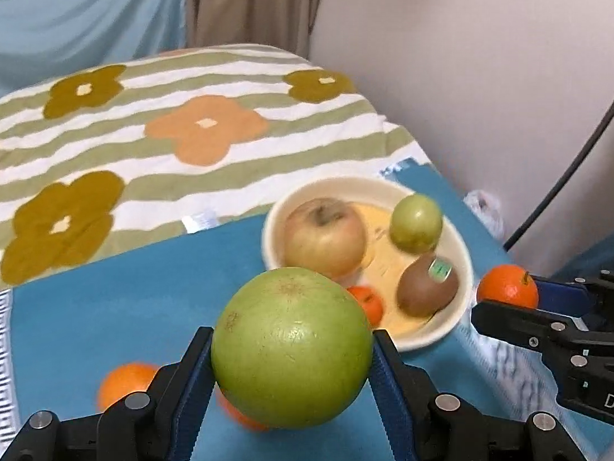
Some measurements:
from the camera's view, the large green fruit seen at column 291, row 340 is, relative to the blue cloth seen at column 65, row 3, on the right.
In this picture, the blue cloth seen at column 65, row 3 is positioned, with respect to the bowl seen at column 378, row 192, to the left.
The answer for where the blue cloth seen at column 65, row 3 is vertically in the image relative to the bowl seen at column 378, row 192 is up.
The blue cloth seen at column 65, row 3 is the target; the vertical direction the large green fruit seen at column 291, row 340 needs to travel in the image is up.
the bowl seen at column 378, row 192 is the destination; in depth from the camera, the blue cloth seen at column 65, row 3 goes closer
